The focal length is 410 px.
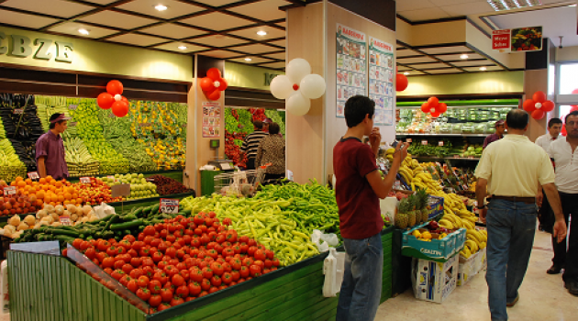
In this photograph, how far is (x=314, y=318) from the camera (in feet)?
10.8

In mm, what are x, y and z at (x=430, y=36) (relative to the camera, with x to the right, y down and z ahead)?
(2672, -2344, 7738)

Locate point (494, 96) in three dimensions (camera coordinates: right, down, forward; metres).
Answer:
(5.78, -1.80, 11.56)

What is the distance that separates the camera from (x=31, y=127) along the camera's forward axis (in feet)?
23.6

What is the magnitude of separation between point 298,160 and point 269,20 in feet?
7.46

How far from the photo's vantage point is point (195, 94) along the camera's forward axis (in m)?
9.06

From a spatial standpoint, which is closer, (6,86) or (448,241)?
(448,241)

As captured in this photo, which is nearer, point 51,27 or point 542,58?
point 51,27

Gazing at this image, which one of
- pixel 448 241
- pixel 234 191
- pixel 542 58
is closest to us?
pixel 448 241

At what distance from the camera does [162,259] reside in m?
2.75

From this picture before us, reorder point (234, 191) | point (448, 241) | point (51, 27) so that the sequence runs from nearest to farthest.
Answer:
1. point (448, 241)
2. point (234, 191)
3. point (51, 27)

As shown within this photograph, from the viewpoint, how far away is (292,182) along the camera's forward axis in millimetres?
4918

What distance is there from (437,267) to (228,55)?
6519 mm

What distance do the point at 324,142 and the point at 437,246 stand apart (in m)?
1.79

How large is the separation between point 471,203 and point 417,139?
566 centimetres

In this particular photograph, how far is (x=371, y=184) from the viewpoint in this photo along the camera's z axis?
268 cm

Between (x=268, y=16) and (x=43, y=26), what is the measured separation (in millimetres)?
3610

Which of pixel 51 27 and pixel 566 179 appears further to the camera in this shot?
pixel 51 27

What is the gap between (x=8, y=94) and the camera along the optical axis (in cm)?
685

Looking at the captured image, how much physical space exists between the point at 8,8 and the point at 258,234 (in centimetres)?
498

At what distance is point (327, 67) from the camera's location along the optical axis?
5.03 meters

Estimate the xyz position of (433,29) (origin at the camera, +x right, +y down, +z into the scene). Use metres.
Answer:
(2.72, -2.46, 7.72)

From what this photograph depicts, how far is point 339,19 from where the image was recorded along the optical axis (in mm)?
5238
